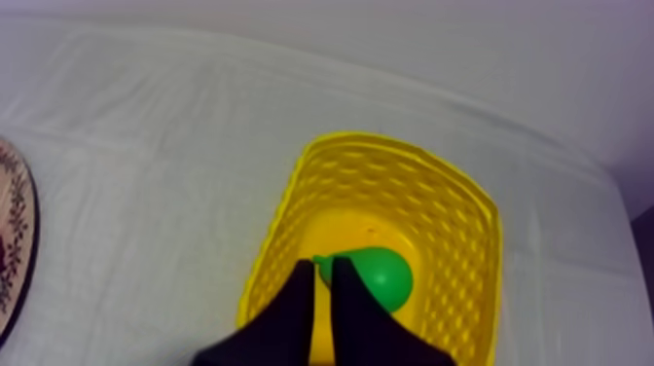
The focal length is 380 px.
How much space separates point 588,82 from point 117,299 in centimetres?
63.7

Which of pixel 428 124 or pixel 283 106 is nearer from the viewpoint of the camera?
pixel 283 106

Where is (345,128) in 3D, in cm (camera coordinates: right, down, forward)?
(0.9, -6.4, 43.1)

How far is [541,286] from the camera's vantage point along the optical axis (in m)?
0.39

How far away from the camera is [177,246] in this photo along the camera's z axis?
0.31m

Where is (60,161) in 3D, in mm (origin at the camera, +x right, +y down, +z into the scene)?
(-285, -24, 313)

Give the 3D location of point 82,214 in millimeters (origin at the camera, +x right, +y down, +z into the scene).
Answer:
(-238, 28, 293)

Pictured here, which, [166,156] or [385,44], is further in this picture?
[385,44]

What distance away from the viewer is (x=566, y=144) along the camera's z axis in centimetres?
54.1

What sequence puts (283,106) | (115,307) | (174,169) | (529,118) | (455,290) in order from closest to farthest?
(115,307), (455,290), (174,169), (283,106), (529,118)

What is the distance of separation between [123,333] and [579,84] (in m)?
0.63

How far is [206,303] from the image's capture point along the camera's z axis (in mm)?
289

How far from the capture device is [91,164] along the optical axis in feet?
1.06

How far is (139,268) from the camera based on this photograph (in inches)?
11.29

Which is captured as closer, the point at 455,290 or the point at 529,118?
the point at 455,290

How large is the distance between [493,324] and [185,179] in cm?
29.7

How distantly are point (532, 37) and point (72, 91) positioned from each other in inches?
22.86

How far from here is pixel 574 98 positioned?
485 millimetres

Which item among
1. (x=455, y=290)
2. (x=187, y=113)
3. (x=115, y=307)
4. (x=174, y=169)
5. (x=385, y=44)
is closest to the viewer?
(x=115, y=307)

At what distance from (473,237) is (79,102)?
44.2cm

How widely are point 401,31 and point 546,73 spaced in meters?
0.22

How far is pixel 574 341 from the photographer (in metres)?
0.36

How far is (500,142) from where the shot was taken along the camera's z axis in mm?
496
